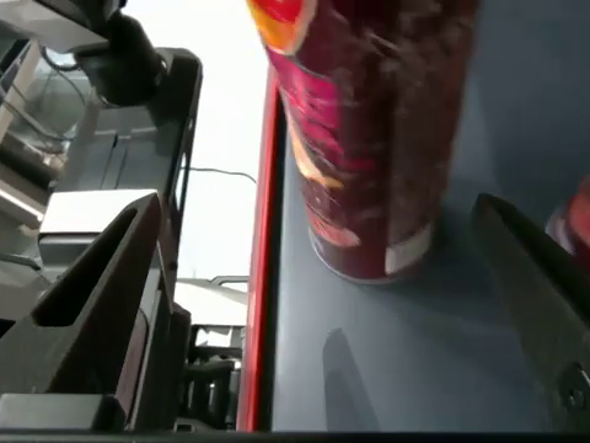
The depth at the spot at pixel x=374, y=239 is 16.2 cm.
Depth comparison of the spot at pixel x=76, y=207 and the spot at pixel x=403, y=391: the farther is the spot at pixel x=76, y=207.
In the real scene, the spot at pixel x=562, y=233 and the spot at pixel x=374, y=239 are separated by 8.7 cm, point to point.
Seen from the camera, the spot at pixel x=11, y=314 lies at a depth of 38.1 cm.
From the viewpoint of this photo, the spot at pixel x=414, y=388 is 19.3 cm away.
Seen from the camera, the spot at pixel x=562, y=233 lies at a depth of 17.8 cm.
